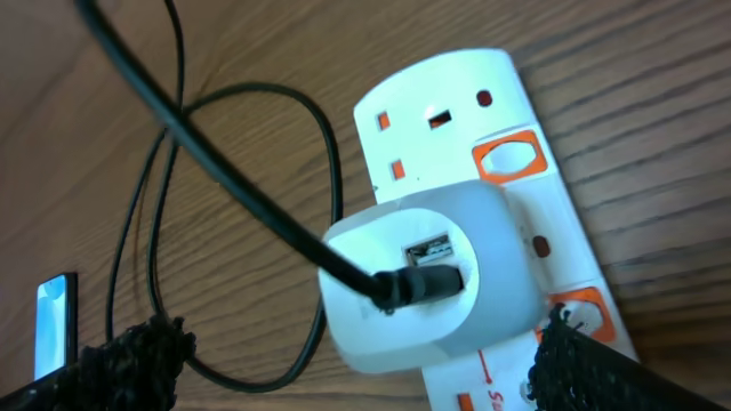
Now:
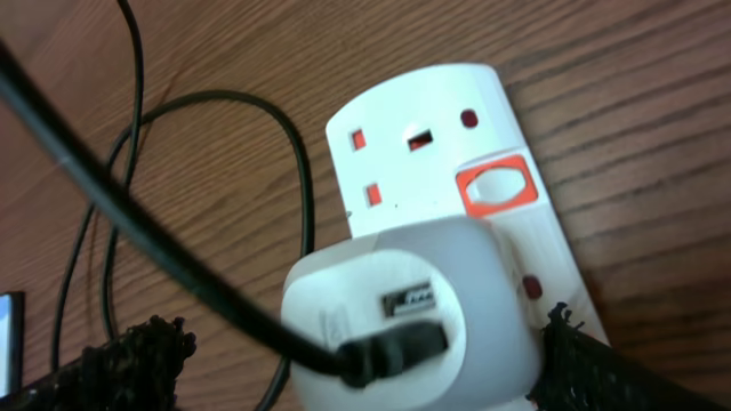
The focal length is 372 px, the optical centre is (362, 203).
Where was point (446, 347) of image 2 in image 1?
[462, 288]
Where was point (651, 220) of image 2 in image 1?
[654, 188]
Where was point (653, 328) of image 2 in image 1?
[655, 285]
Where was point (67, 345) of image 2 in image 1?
[118, 318]
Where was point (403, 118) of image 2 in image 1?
[425, 99]
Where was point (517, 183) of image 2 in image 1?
[529, 155]
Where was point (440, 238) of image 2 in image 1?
[456, 197]
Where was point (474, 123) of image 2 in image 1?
[489, 102]
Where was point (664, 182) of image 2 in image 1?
[666, 152]
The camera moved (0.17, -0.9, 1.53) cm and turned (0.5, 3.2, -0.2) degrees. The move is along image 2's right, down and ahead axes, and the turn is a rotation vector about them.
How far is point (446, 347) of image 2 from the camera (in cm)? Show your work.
Same point in image 1: (462, 288)
Lens distortion: small
With the camera's turn undone = (462, 288) rotated by (-0.5, -3.2, 0.2) degrees = (440, 291)
Parallax in y = 291 - 347 = -56 px
Pixels from centre = 291 - 203 = 88 px
Depth = (focal length × move down - pixels from centre × move ahead) / parallax = (372 × (-0.9) - 88 × 1.53) / (-56) = (-334.8 - 134.64) / (-56) = -469.44 / (-56) = 8.4 cm
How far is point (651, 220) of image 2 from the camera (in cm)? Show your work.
Same point in image 1: (654, 188)
Lens distortion: small
With the camera's turn undone = (654, 188) rotated by (-0.5, -3.2, 0.2) degrees = (622, 193)
Parallax in x = 622 - 651 = -29 px
Pixels from centre = 622 - 362 = 260 px
Depth = (focal length × move right - pixels from centre × move ahead) / parallax = (372 × 0.17 - 260 × 1.53) / (-29) = (63.24 - 397.8) / (-29) = -334.56 / (-29) = 11.5 cm
